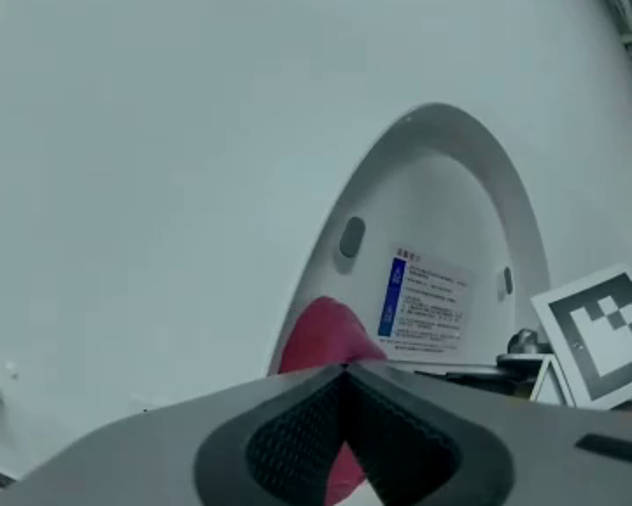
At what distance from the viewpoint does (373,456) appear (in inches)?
3.38

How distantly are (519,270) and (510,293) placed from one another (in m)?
0.044

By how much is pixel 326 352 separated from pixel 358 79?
1.026 feet

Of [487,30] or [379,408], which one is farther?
[487,30]

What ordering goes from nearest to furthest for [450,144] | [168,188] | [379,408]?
[379,408] → [168,188] → [450,144]

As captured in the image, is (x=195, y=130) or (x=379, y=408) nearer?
(x=379, y=408)

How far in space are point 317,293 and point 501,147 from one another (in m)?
0.293

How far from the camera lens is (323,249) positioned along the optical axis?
22.5 centimetres

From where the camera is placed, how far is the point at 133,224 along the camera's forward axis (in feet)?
0.706

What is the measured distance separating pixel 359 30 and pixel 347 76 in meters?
0.089

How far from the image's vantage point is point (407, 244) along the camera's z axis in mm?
265

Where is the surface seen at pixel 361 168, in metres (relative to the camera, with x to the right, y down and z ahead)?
(0.043, -0.080, 0.241)

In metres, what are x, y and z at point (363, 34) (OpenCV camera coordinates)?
(0.060, -0.301, 0.292)

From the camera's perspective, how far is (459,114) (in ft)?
0.823

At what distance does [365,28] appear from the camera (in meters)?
0.293

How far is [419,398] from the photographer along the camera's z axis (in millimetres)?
73

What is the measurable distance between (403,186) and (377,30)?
0.252 meters

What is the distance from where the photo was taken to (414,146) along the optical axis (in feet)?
0.887

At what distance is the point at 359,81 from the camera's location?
0.291 m

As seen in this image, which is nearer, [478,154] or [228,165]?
[228,165]

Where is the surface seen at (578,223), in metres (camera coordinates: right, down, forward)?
(0.777, -0.081, 0.566)

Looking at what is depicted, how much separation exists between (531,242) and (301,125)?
0.347 metres

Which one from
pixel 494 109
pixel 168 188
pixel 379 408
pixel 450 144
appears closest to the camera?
pixel 379 408
